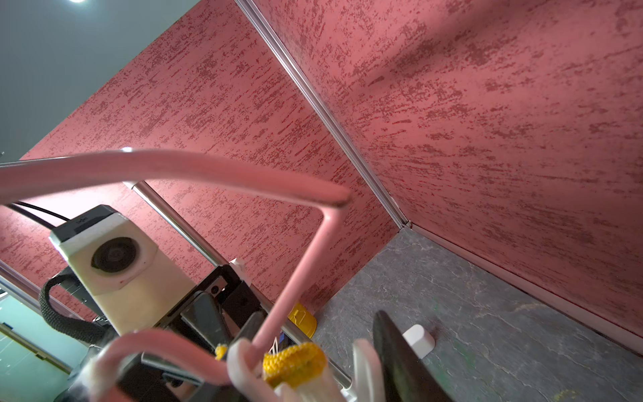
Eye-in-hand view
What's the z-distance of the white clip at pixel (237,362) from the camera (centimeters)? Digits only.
6.7

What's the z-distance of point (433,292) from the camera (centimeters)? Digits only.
57.1

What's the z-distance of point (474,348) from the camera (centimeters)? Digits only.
43.1

